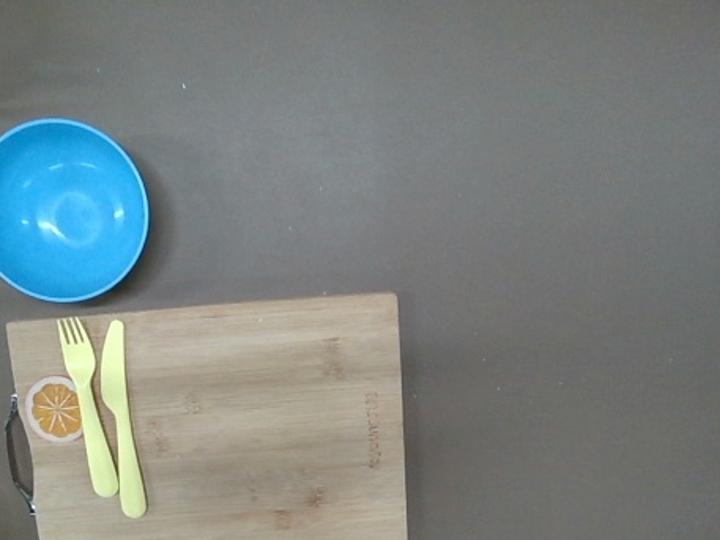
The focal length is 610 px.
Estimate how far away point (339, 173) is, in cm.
50.7
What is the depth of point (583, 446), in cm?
54.8
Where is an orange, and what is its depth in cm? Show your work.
Pixel: (52, 403)
Endpoints: (48, 376), (55, 441)
Size in pixels = sqrt((55 - 48)^2 + (441 - 376)^2) = 65 px
Real size ≈ 5.6 cm
Distance = focal length * real size / size in pixels = 610 * 5.6 / 65 = 52.6 cm
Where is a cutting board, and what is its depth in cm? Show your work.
Pixel: (267, 403)
Endpoints: (31, 450), (402, 424)
Size in pixels = sqrt((402 - 31)^2 + (450 - 424)^2) = 372 px
Real size ≈ 32.3 cm
Distance = focal length * real size / size in pixels = 610 * 32.3 / 372 = 53.0 cm
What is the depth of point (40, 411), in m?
0.521
